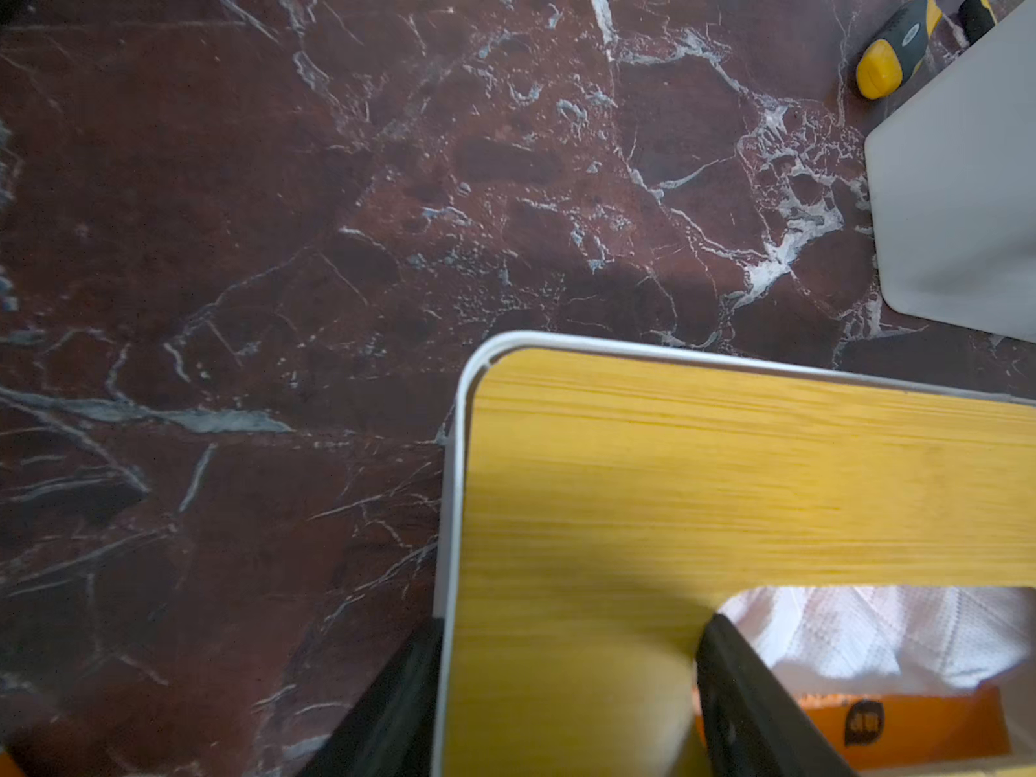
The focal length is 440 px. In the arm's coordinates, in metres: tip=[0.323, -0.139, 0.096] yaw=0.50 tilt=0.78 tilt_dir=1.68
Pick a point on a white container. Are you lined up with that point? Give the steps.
White container: pixel (1031, 163)
Going straight down, the gripper lands at: (571, 633)
Offset right in the image ≈ 0.228 m
Offset up in the image ≈ 0.171 m
Image right, in the arm's axes = (cos(yaw), sin(yaw)) = (cos(0.50), sin(0.50)) = (0.878, 0.479)
Image up, in the arm's axes = (-sin(yaw), cos(yaw)) = (-0.479, 0.878)
Move = offset right × image right + offset up × image up = 0.228 × (0.878, 0.479) + 0.171 × (-0.479, 0.878) = (0.118, 0.259) m
Target = tip + move = (0.323, -0.139) + (0.118, 0.259) = (0.441, 0.120) m
Distance to move = √(0.118² + 0.259²) = 0.285 m
Lined up (within 0.02 m)? 0.285 ≥ 0.02, so no
